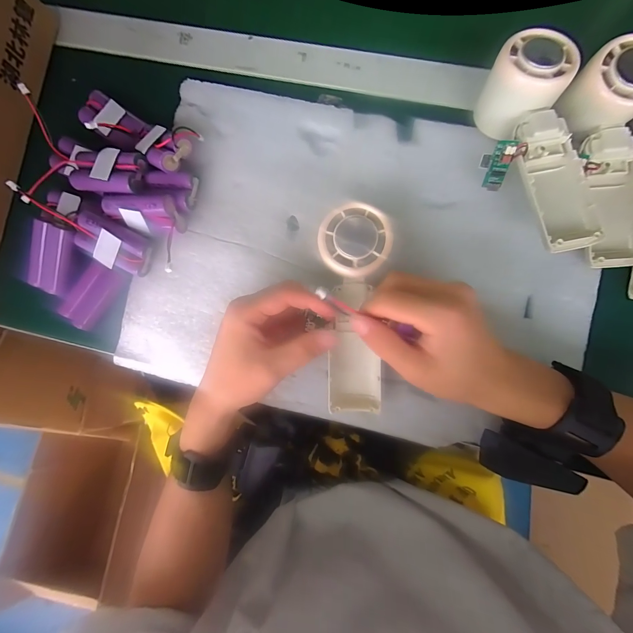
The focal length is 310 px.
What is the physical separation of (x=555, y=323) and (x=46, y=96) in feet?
1.75

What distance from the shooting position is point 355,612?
22.6 centimetres

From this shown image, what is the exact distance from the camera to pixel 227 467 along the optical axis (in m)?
0.28

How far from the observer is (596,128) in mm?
252

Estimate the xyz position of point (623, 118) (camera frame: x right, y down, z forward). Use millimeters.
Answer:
(237, -153, 243)

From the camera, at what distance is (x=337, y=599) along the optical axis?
23.7 centimetres

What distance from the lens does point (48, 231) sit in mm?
288

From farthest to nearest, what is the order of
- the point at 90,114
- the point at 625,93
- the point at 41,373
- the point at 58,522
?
the point at 58,522 → the point at 41,373 → the point at 90,114 → the point at 625,93

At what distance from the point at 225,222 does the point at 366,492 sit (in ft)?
1.00

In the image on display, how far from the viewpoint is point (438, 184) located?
0.924 feet

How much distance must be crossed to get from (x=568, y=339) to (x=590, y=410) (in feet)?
0.24

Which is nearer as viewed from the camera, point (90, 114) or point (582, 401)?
point (582, 401)

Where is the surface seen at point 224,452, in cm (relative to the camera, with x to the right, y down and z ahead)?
(-7.8, 11.5, 26.7)

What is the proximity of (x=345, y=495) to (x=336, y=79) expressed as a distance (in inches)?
16.65

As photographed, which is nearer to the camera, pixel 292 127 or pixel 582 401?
pixel 582 401

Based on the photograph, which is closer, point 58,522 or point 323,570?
point 323,570

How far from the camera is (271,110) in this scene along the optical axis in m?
0.30

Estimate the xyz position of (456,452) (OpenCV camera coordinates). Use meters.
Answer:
(0.151, 0.146, 0.338)

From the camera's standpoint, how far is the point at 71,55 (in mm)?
329

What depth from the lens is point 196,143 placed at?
294 millimetres

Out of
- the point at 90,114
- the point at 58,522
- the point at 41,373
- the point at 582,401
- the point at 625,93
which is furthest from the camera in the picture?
the point at 58,522

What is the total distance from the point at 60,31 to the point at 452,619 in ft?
2.05

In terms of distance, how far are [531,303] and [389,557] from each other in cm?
24.8
